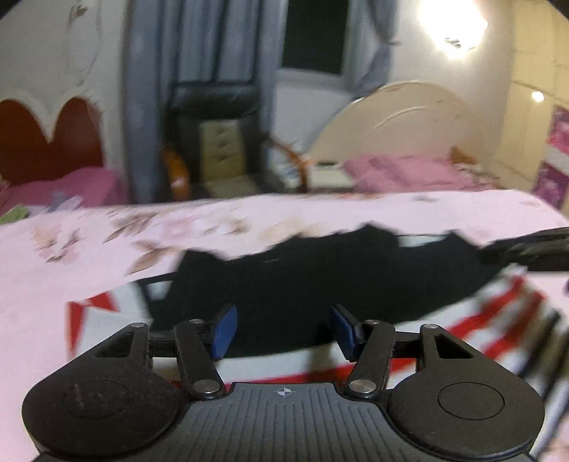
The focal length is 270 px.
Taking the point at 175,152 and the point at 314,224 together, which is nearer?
the point at 314,224

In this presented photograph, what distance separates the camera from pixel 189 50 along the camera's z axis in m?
0.973

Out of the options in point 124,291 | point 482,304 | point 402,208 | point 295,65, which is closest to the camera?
point 124,291

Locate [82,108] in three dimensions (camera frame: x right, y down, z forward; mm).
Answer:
(-1069, -738, 953)

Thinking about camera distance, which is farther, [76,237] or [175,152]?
[175,152]

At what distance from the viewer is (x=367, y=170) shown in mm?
1576

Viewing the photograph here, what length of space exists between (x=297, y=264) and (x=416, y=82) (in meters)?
1.943

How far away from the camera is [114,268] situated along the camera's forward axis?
0.692ft

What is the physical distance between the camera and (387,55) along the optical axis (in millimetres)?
1269

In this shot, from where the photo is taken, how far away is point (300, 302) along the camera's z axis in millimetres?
199

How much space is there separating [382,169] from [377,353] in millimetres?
1702

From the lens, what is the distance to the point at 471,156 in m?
1.986

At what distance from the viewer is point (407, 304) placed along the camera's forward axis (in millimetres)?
205

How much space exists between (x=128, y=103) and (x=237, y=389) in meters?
1.433

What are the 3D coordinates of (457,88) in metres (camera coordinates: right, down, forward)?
(1.451, -1.341, 1.585)

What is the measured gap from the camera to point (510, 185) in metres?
2.022

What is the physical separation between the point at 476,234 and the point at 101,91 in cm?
164.7

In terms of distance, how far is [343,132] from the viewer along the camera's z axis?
1566mm

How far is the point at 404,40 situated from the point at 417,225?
1.792 meters

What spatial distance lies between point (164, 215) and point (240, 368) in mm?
201

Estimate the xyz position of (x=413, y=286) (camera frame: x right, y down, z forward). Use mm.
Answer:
(119, 36, 224)

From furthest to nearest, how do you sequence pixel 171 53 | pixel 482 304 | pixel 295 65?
pixel 295 65 > pixel 171 53 > pixel 482 304

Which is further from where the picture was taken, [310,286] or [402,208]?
[402,208]
